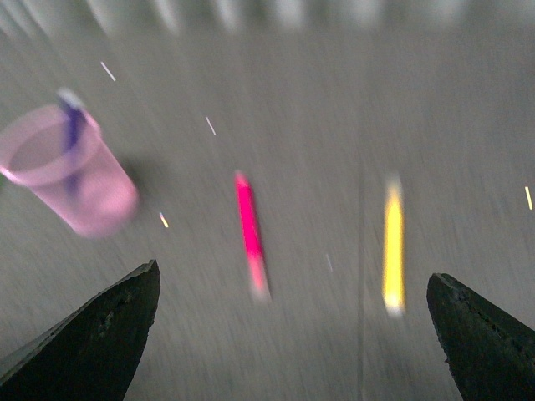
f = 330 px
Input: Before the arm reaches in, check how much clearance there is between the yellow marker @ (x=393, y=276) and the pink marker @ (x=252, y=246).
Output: Approx. 9 cm
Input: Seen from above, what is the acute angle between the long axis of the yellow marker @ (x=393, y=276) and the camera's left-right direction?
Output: Approx. 81°
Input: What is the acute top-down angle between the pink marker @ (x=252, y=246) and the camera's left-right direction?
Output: Approx. 80°
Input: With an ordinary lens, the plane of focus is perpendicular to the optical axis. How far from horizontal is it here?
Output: Approx. 29°
